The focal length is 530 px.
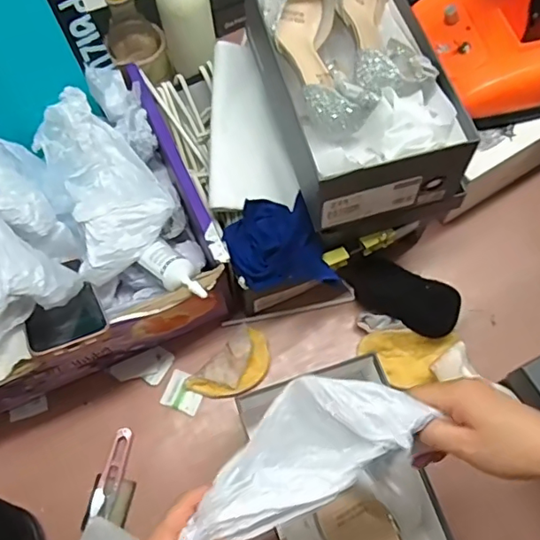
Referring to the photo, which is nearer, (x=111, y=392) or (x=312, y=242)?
(x=312, y=242)

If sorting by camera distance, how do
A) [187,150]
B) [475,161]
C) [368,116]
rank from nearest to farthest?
[368,116] < [475,161] < [187,150]

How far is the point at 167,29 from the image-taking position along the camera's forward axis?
70.3cm

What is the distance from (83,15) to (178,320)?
0.344 meters

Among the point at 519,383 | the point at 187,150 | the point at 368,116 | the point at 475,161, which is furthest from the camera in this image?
the point at 187,150

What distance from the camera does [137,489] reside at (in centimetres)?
59.5

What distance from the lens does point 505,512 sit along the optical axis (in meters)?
0.568

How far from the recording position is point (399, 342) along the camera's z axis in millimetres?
647

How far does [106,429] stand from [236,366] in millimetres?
170

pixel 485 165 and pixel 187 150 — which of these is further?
pixel 187 150

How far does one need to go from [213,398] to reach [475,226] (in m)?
0.400

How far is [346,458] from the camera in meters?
0.397

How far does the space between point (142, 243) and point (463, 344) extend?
382 millimetres

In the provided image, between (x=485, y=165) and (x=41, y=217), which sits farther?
(x=485, y=165)

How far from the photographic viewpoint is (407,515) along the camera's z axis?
542mm

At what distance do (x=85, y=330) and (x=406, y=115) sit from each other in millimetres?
389

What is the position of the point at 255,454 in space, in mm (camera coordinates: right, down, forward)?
(-11, 134, 382)

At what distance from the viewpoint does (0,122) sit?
24.37 inches

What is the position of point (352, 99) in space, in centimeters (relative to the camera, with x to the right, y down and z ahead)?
(7.7, -15.8, 50.0)

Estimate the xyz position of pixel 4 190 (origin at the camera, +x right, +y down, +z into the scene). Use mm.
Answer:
(-272, -81, 554)

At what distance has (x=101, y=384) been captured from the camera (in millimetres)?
647

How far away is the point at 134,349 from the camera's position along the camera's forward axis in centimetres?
63.2

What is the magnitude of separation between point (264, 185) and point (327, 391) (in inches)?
12.48
